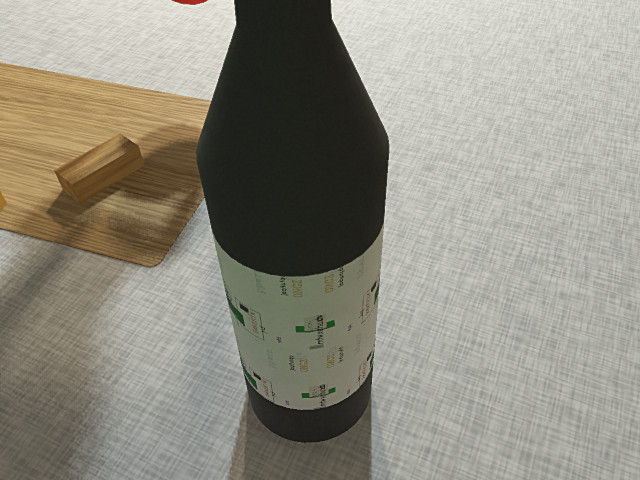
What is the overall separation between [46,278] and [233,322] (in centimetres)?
20.9

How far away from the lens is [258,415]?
35.6 cm

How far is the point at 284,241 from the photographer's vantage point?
22.6 centimetres

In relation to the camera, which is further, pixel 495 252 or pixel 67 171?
pixel 67 171

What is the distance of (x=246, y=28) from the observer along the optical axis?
192mm

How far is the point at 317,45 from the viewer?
19.5 cm

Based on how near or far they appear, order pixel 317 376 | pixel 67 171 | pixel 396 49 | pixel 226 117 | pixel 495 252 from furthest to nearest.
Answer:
pixel 396 49 → pixel 67 171 → pixel 495 252 → pixel 317 376 → pixel 226 117

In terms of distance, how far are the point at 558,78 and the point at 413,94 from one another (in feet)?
0.481

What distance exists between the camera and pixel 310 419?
1.080ft

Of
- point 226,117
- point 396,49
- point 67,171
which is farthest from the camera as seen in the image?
point 396,49

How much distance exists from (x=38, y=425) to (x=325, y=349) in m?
0.197

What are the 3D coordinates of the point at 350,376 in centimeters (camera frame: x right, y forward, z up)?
(1.6, 31.1, -7.0)

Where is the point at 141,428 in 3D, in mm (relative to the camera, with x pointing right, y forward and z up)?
(-105, 359, -111)

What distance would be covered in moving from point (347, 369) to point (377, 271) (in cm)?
6.0

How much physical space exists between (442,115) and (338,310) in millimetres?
349

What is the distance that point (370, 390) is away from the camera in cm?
36.1

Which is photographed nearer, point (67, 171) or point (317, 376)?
point (317, 376)

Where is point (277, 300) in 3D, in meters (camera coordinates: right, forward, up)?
(-0.018, 0.253, -0.025)

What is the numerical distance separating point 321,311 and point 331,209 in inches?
2.32

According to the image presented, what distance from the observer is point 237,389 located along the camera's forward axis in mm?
375

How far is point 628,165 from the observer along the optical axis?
50.8cm

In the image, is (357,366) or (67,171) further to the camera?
(67,171)

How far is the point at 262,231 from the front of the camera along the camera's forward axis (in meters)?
0.224
